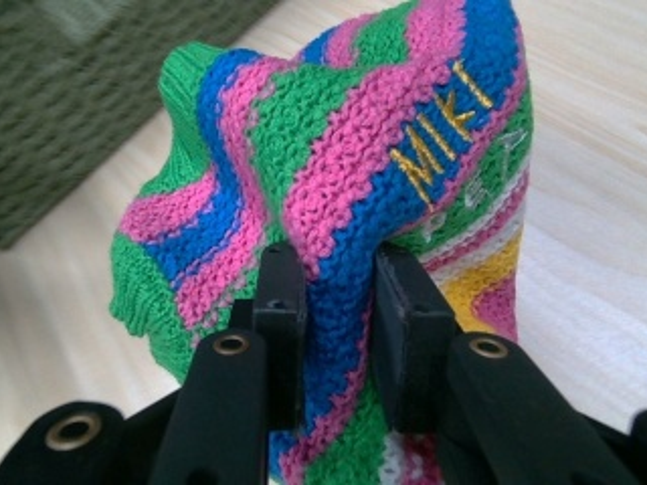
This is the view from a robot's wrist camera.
How far is the point at (x=439, y=21) from me, looking through this camera in millimetres?

98 mm.

How far from the point at (x=257, y=324) is the point at (x=17, y=340) in millimetres?

285 mm.

Estimate depth: the point at (x=69, y=158). Report lengths in millimetres.

297 mm.

In terms of depth, which comes first from the camera: the point at (x=286, y=146) or the point at (x=17, y=340)?

The point at (x=286, y=146).

how far away is the point at (x=104, y=33) from the point at (x=69, y=158)
Report lengths in millimetres.

90 mm.

For this image, is the camera closer to the point at (x=257, y=324) or not, when compared with the point at (x=104, y=33)? Return a boolean.

True

